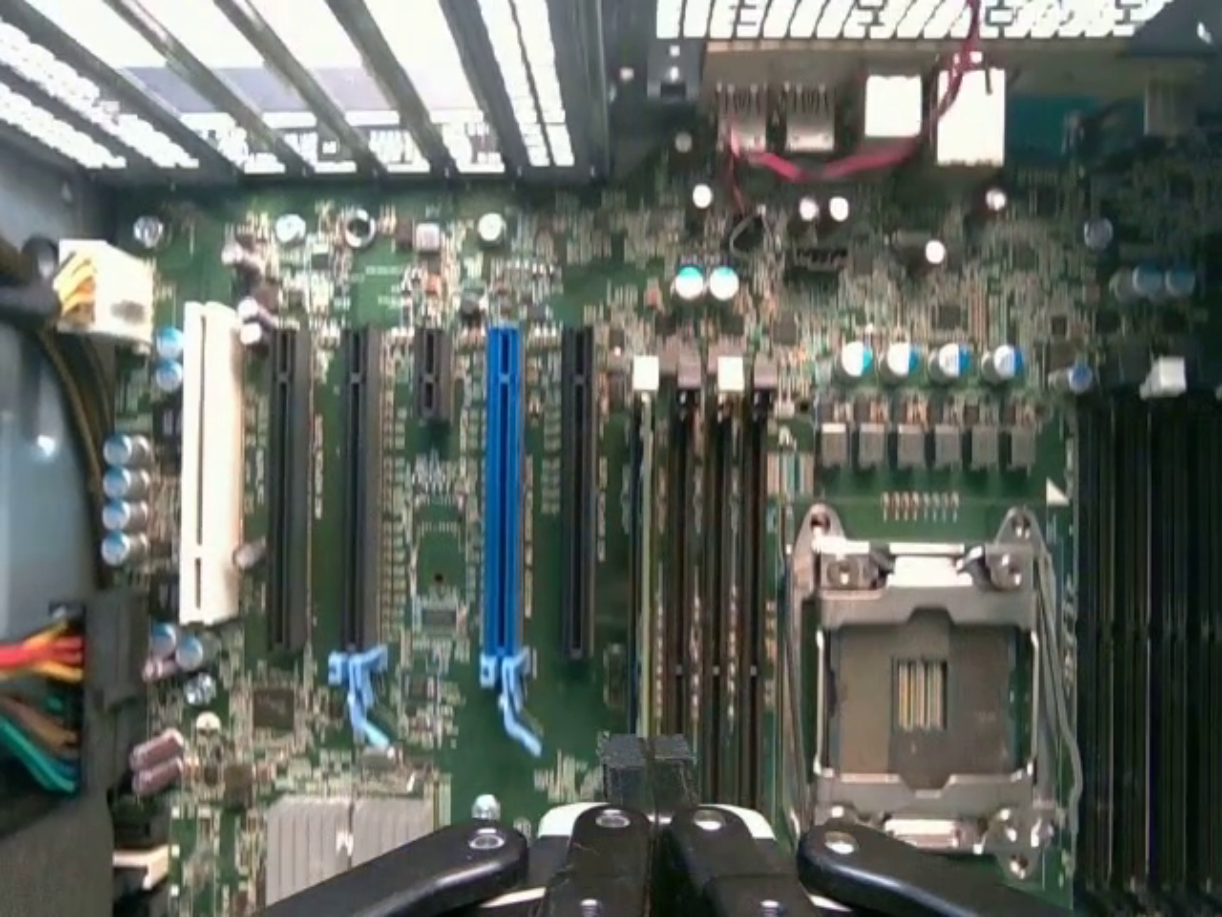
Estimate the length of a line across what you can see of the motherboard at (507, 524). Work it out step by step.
Real size ≈ 27.3 cm
Endpoints: (113, 531), (1075, 516)
Size in pixels = √((1075 − 113)² + (531 − 516)²) = 962 px
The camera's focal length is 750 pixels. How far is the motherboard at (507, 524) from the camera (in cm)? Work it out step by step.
Depth = focal length × real size ÷ size in pixels = 750 × 27.3 ÷ 962 = 21.3 cm
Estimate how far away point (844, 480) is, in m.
0.21
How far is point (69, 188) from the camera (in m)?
0.21
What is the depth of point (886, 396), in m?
0.21
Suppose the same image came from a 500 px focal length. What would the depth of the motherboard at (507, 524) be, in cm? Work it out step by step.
Depth = focal length × real size ÷ size in pixels = 500 × 27.3 ÷ 962 = 14.2 cm
